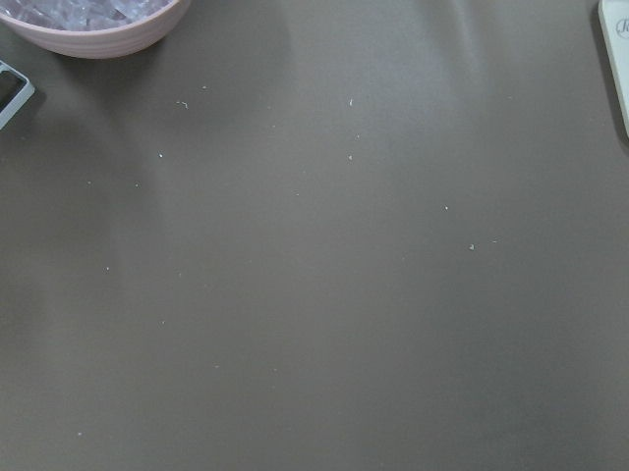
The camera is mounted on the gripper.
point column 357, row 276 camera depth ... 44cm.
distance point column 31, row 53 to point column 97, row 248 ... 19cm.
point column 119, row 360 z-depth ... 38cm.
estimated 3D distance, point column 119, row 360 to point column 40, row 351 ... 6cm.
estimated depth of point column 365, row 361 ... 43cm.
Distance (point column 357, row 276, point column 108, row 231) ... 23cm.
